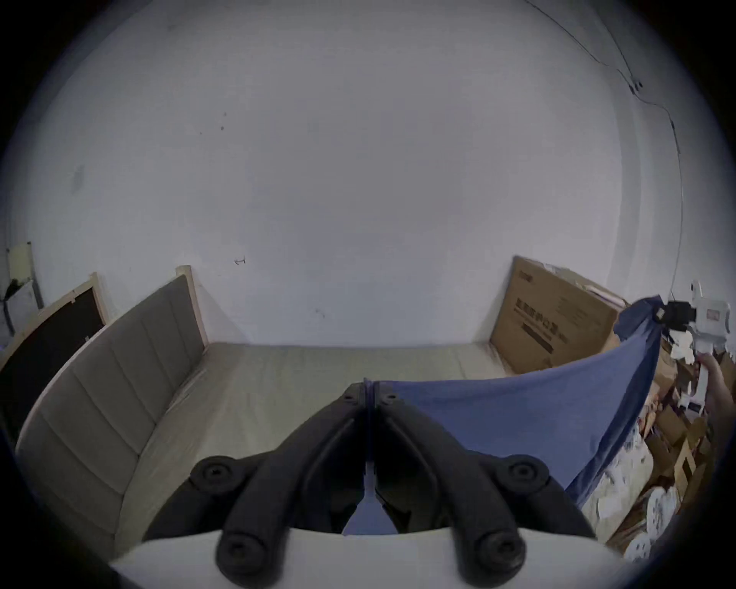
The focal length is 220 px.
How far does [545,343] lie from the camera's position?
0.71 meters

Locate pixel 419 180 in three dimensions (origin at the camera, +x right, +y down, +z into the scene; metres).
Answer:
(0.192, -0.436, 0.734)

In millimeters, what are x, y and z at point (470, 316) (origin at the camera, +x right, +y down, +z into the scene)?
(513, 108, 1021)

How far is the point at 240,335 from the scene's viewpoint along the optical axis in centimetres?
90.0

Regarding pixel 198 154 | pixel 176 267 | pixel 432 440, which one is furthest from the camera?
pixel 176 267

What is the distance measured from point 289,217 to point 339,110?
0.44 m

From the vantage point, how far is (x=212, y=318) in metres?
0.85

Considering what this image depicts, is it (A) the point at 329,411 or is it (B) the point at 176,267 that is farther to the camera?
(B) the point at 176,267

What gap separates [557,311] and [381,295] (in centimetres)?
75.3

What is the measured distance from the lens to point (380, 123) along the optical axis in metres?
0.63

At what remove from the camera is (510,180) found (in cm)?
75.8

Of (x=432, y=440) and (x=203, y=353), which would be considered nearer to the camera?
(x=432, y=440)

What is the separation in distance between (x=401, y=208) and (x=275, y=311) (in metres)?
0.66

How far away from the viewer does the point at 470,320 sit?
1.03 meters

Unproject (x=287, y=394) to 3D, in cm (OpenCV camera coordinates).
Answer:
(-28.5, 34.6, 68.3)

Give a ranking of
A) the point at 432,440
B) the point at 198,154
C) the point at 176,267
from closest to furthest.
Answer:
1. the point at 432,440
2. the point at 198,154
3. the point at 176,267

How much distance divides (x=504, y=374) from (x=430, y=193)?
858mm

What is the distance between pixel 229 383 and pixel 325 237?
0.67 m

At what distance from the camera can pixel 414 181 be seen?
734 mm

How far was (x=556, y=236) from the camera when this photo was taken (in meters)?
0.90

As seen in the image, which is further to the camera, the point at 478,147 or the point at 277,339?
the point at 277,339

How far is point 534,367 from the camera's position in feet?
2.48

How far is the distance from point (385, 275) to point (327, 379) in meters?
0.47
